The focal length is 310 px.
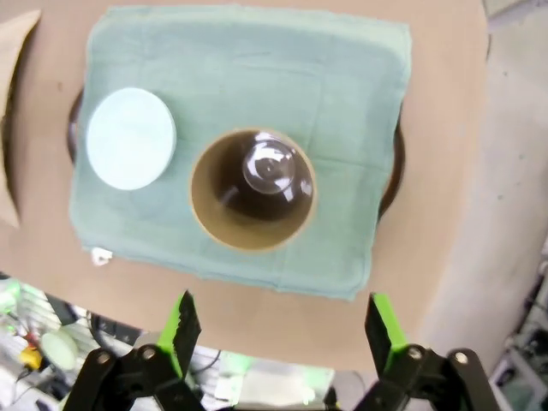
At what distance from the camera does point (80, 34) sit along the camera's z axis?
1.066ft

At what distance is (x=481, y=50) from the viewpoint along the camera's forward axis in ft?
1.006

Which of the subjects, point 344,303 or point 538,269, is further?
point 538,269

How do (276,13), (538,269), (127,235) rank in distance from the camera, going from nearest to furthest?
(276,13) → (127,235) → (538,269)

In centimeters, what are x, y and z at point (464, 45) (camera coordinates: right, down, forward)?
(24.1, -21.5, 30.8)

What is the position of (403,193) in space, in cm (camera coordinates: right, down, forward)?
(15.4, -2.3, 36.0)

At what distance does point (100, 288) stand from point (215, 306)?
18.8 cm

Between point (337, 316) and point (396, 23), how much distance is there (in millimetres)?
390

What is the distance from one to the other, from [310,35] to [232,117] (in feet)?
0.427

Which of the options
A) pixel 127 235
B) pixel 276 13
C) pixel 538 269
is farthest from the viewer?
pixel 538 269

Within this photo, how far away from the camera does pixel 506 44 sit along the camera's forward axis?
0.843 metres

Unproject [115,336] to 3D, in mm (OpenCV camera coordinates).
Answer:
(-370, 281, 602)

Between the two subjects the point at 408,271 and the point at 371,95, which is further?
the point at 408,271

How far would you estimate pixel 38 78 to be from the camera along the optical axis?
34.0 cm

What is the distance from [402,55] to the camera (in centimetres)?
30.3

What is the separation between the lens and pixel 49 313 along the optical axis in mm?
621

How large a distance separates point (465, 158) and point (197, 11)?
381 mm

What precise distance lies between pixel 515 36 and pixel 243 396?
4.915ft

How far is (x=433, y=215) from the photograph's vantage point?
36.4 cm

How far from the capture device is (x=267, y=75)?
32.8 centimetres

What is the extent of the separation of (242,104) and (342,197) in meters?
0.159

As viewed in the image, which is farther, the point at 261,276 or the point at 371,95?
the point at 261,276

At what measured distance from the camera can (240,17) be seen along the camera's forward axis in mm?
309
